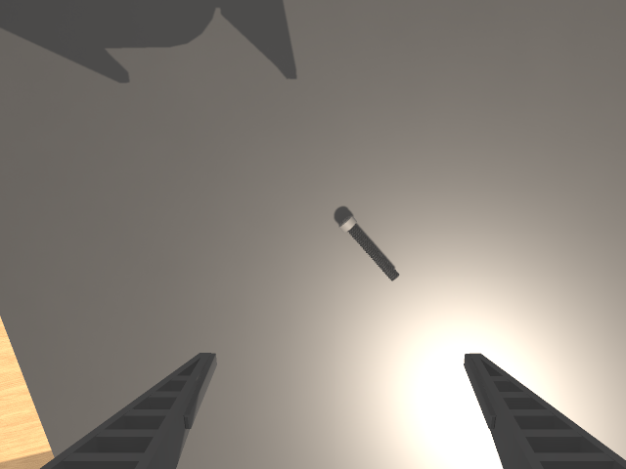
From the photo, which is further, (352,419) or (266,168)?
(352,419)

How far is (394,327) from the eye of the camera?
27.0 centimetres

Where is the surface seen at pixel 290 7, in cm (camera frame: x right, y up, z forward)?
(-1.1, 11.1, 24.1)

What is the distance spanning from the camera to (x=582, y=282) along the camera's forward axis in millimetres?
265

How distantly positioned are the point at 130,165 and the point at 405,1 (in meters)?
0.161

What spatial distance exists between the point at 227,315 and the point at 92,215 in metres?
0.086

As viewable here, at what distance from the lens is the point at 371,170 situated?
0.835 feet

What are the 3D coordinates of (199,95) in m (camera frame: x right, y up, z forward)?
(-0.057, 0.070, 0.249)

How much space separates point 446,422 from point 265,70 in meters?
0.220

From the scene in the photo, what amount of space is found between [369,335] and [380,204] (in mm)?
74

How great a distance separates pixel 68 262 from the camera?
26.5cm

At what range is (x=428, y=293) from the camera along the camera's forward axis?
0.267m

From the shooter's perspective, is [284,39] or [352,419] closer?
[284,39]

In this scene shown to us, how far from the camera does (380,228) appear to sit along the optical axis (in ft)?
0.854

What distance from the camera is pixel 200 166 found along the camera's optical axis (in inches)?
10.05

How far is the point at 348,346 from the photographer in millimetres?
272
